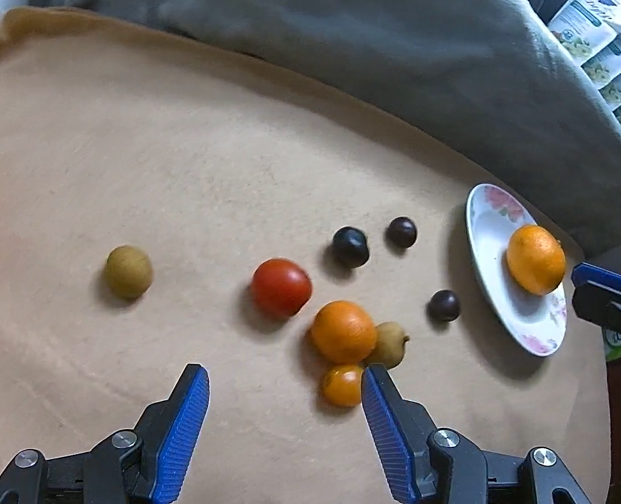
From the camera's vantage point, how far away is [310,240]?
23.1 centimetres

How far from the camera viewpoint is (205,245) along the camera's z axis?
197 millimetres

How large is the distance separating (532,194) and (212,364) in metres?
0.421

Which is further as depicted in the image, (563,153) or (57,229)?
(563,153)

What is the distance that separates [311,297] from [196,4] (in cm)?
25.7

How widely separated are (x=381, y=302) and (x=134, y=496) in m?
0.200

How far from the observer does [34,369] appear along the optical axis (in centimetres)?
12.5

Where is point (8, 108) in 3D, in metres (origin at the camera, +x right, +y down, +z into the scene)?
(-0.222, -0.116, 0.171)

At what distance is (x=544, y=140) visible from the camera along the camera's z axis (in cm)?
30.6

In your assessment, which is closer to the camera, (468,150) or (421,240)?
(421,240)

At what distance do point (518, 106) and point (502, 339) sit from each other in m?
0.221

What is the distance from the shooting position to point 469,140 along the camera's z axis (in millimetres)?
323

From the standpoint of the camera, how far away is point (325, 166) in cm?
26.8

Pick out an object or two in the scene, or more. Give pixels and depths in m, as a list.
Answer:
- tan fleece cloth (179, 143): 0.221 m

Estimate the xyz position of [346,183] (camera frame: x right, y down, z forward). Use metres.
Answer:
(0.029, -0.054, 0.270)

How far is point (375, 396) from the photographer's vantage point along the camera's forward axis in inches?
3.81

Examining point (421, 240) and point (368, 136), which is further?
point (368, 136)

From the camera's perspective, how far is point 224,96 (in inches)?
10.15
